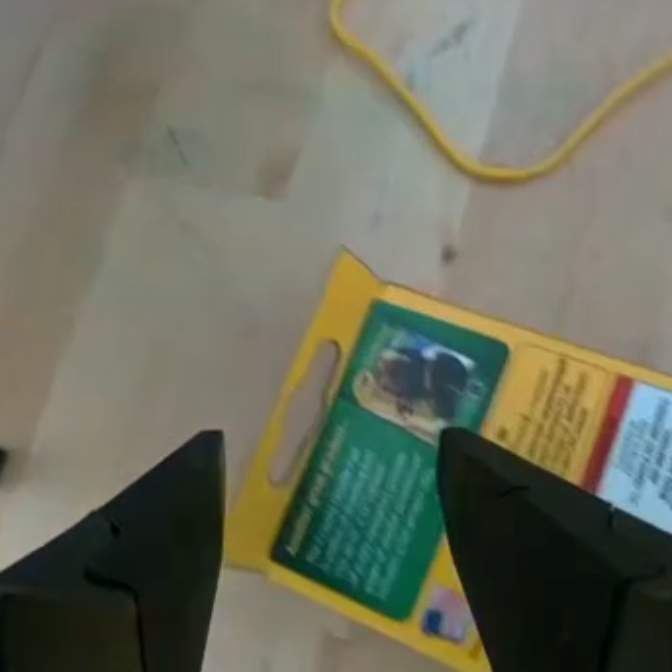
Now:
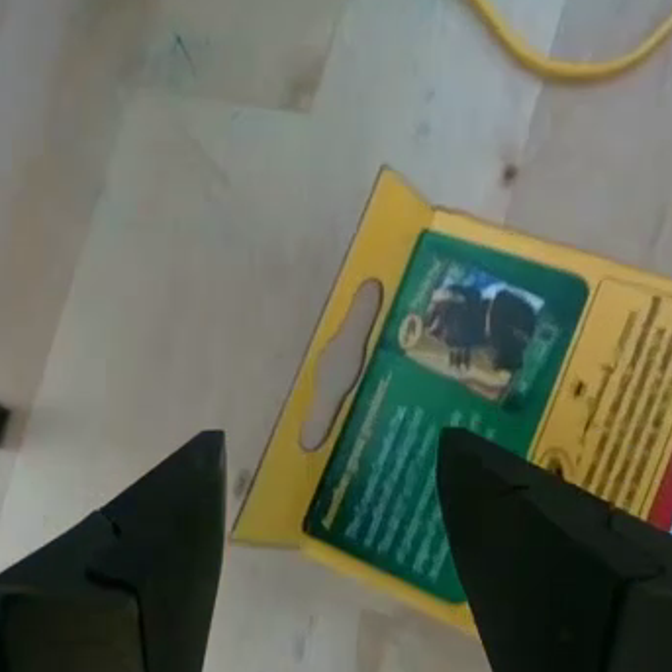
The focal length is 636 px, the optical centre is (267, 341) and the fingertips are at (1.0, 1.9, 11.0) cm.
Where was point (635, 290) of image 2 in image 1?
[545, 354]
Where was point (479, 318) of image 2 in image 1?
[420, 374]
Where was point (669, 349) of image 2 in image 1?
[573, 403]
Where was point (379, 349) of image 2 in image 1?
[337, 399]
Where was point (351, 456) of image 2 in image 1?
[312, 490]
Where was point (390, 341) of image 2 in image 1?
[347, 393]
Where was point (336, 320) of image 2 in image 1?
[301, 373]
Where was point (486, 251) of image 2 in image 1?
[426, 319]
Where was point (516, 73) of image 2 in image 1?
[452, 174]
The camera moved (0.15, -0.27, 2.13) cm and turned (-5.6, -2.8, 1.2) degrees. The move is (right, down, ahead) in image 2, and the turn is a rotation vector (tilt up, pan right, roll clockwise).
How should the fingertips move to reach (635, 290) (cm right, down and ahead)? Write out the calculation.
Same point in image 1: (545, 354)
Lens distortion: small
With the camera's turn undone = (545, 354) rotated by (5.6, 2.8, -1.2) degrees = (583, 285)
Shift in x = 583 - 635 = -52 px
Pixels from centre = 583 - 267 = 316 px
Depth = (focal length * move right - pixels from centre * move ahead) / shift = (636 * 0.15 - 316 * 2.13) / (-52) = (95.4 - 673.08) / (-52) = -577.68 / (-52) = 11.1 cm
Right of the camera = (x - centre x) * depth / focal length = (635 - 267) * 11.1 / 636 = 6.4 cm
Down from the camera = (y - centre y) * depth / focal length = (290 - 341) * 11.1 / 636 = -0.9 cm
Offset = (right, down, depth) - fingertips = (6.4, -0.9, 11.1) - (1.0, 1.9, 11.0) = (5.4, -2.8, 0.1) cm
Between the fingers? no
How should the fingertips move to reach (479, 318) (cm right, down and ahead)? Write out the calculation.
Same point in image 1: (420, 374)
Lens distortion: small
With the camera's turn undone = (420, 374) rotated by (5.6, 2.8, -1.2) degrees = (453, 308)
Shift in x = 453 - 479 = -26 px
Pixels from centre = 453 - 267 = 186 px
Depth = (focal length * move right - pixels from centre * move ahead) / shift = (636 * 0.15 - 186 * 2.13) / (-26) = (95.4 - 396.18) / (-26) = -300.78 / (-26) = 11.6 cm
Right of the camera = (x - centre x) * depth / focal length = (479 - 267) * 11.6 / 636 = 3.9 cm
Down from the camera = (y - centre y) * depth / focal length = (318 - 341) * 11.6 / 636 = -0.4 cm
Offset = (right, down, depth) - fingertips = (3.9, -0.4, 11.6) - (1.0, 1.9, 11.0) = (2.9, -2.3, 0.6) cm
Between the fingers? no
